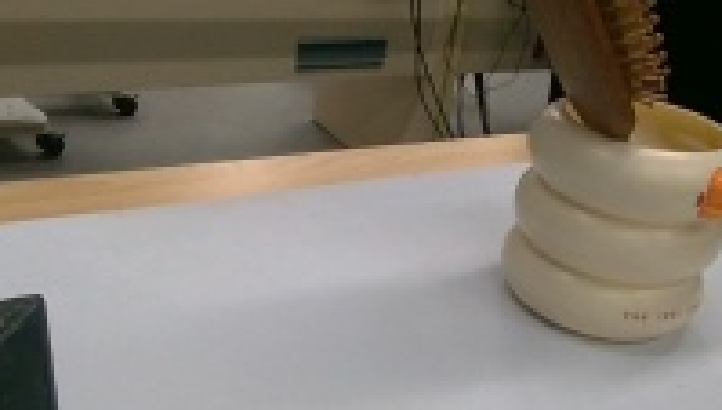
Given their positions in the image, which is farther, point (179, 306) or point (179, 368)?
point (179, 306)

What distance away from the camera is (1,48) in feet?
4.495

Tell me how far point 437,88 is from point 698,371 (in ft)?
4.857

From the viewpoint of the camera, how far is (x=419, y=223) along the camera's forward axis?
48.1cm

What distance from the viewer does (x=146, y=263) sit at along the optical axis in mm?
401

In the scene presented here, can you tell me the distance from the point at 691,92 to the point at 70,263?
1.534 meters

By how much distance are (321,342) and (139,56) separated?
4.092 ft

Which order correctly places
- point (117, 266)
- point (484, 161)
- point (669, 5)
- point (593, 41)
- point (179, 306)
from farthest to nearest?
point (669, 5) > point (484, 161) > point (117, 266) > point (179, 306) > point (593, 41)

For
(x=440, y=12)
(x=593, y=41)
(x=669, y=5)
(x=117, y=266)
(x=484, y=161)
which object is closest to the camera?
(x=593, y=41)

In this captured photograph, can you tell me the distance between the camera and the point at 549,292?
38.3 cm

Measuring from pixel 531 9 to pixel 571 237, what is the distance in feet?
0.342

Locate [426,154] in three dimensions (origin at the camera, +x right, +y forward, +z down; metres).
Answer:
(0.052, 0.635, -0.039)

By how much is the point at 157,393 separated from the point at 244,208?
0.175 m

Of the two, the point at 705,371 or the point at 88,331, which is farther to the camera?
the point at 705,371

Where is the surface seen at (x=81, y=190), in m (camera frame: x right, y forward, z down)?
(-0.180, 0.507, -0.009)

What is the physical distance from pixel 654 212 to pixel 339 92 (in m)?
1.877

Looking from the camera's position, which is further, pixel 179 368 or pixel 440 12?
pixel 440 12

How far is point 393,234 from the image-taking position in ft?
1.520

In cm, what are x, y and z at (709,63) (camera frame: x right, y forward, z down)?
(70.6, 163.6, -28.3)

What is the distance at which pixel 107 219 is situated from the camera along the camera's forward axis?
17.20 inches

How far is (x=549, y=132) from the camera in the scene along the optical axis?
0.372m

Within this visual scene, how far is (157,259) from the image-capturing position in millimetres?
405

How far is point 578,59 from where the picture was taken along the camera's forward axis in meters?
0.335
